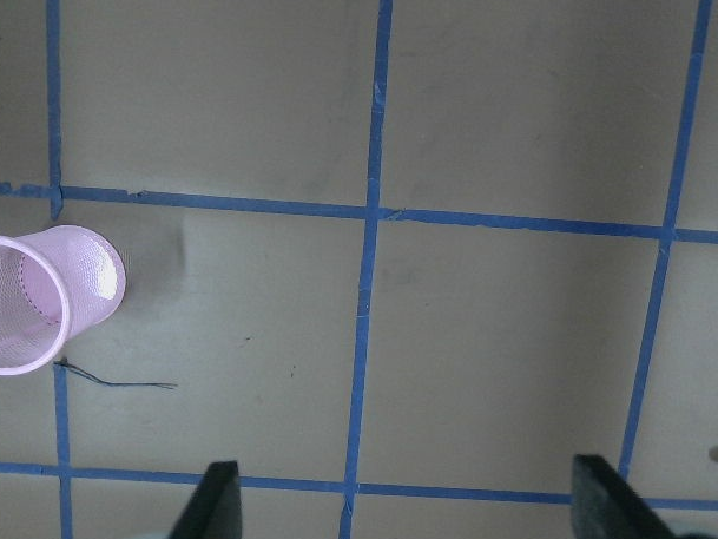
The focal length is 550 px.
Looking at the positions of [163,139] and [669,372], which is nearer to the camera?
[163,139]

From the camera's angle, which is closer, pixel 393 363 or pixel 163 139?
pixel 163 139

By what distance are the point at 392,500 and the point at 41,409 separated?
12.11 inches

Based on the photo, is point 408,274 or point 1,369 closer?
point 1,369

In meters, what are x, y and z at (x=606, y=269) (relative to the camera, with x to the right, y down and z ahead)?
(0.200, 0.000, 0.442)

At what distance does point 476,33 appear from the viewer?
407 mm

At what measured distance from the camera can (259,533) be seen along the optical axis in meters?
0.48

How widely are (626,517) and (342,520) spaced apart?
1.349 feet

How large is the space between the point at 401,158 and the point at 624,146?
173 millimetres

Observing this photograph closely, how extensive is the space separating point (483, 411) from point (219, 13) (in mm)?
376

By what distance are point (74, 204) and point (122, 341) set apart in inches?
4.51

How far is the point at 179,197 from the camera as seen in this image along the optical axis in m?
0.43

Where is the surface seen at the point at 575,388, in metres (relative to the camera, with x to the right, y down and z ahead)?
(0.183, 0.101, 0.461)

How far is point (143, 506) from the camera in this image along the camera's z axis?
18.77 inches

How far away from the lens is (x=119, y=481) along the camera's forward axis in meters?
0.47

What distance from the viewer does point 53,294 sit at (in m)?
0.43

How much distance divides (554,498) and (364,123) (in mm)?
360

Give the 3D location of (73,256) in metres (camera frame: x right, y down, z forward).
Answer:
(-0.192, -0.009, 0.370)

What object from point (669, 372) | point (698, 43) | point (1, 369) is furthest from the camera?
point (669, 372)

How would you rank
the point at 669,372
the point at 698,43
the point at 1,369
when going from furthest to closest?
the point at 669,372 → the point at 698,43 → the point at 1,369

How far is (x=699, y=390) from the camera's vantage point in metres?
0.46

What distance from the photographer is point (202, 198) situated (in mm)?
428

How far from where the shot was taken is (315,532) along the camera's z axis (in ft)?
1.59
